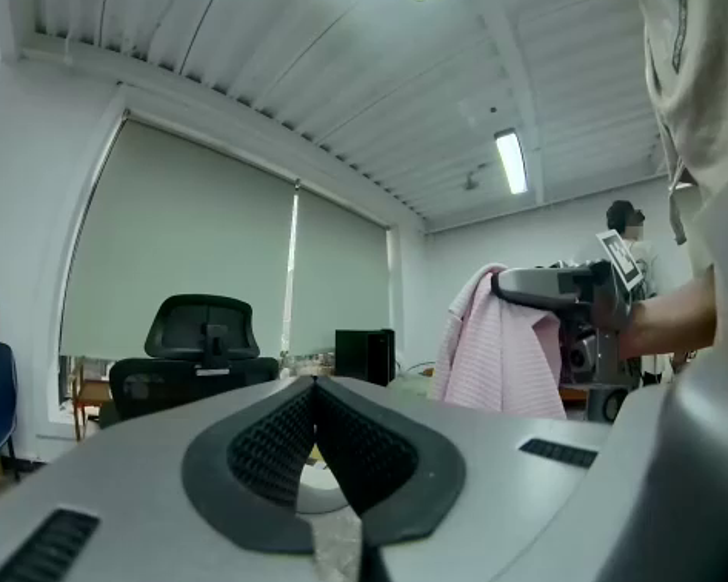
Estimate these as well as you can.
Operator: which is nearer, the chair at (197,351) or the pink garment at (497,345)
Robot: pink garment
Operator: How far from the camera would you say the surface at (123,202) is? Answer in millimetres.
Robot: 1007
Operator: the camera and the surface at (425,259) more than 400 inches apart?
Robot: nope
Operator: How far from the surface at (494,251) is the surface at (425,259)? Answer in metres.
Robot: 1.14
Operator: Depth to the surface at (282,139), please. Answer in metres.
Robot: 1.82
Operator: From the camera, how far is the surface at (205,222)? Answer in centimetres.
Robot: 152
